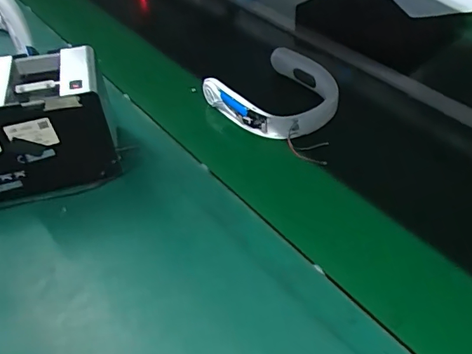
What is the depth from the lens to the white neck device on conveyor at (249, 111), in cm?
79.7
